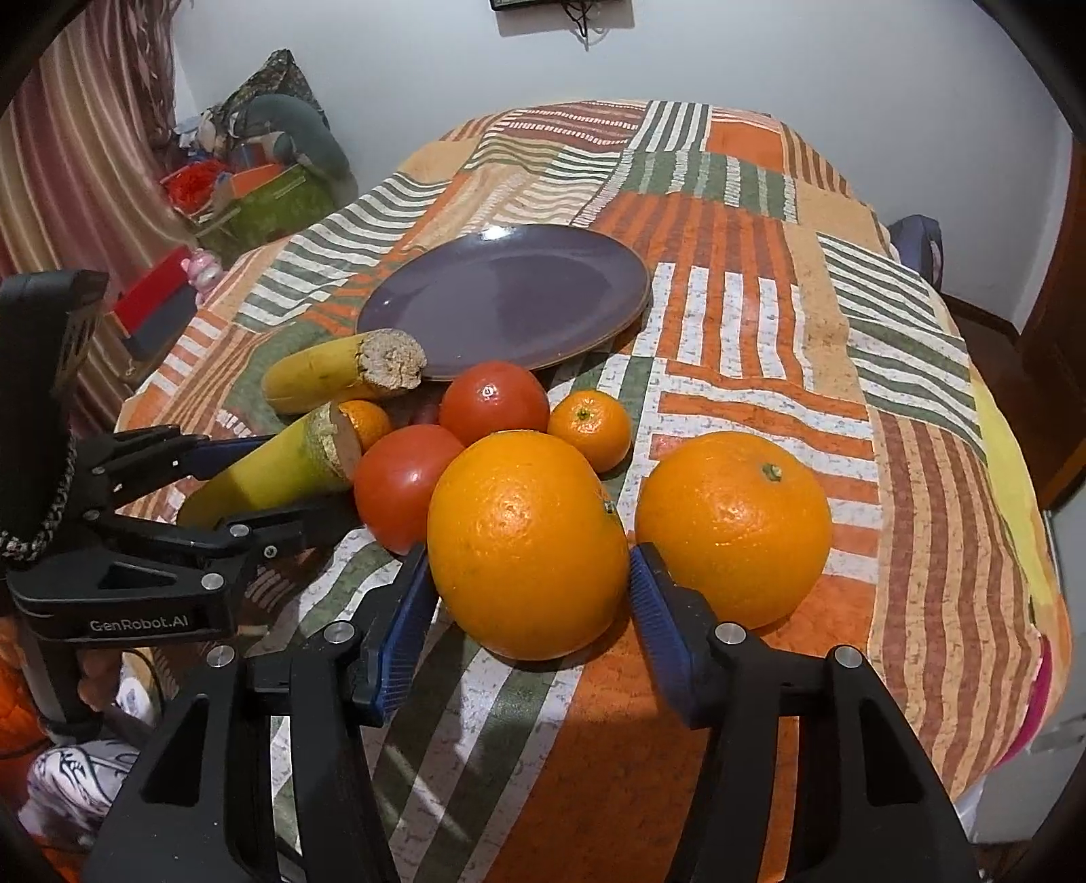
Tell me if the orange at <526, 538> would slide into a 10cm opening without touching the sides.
Yes

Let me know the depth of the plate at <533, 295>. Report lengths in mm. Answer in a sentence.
The estimated depth of the plate at <533, 295> from the camera is 259mm.

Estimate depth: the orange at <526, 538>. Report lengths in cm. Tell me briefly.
From the lens, the orange at <526, 538> is about 9cm away.

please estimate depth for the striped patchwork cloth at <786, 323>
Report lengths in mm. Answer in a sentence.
Relative to the camera, the striped patchwork cloth at <786, 323> sits at a depth of 212mm.

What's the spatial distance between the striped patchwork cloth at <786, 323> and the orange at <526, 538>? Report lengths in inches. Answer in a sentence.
The segment joining the striped patchwork cloth at <786, 323> and the orange at <526, 538> has a length of 9in.

